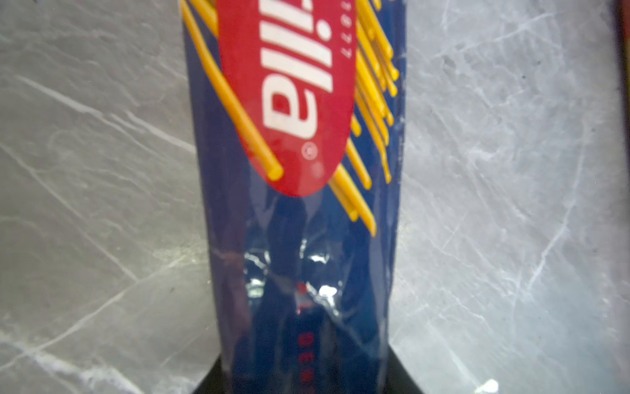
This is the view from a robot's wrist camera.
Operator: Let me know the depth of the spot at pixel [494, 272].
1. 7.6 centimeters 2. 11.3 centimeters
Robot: 2
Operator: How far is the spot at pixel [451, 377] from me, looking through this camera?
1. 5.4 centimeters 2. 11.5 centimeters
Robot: 2
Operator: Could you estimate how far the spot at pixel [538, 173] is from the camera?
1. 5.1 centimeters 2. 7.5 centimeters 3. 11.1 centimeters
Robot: 3
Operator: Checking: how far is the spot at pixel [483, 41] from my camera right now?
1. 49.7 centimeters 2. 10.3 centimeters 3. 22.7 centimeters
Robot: 2
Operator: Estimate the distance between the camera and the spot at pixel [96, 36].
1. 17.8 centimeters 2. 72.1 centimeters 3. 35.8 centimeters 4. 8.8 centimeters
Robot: 4
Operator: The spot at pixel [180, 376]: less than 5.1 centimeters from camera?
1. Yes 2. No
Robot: 2
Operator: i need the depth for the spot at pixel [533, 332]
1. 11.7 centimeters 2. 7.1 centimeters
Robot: 1
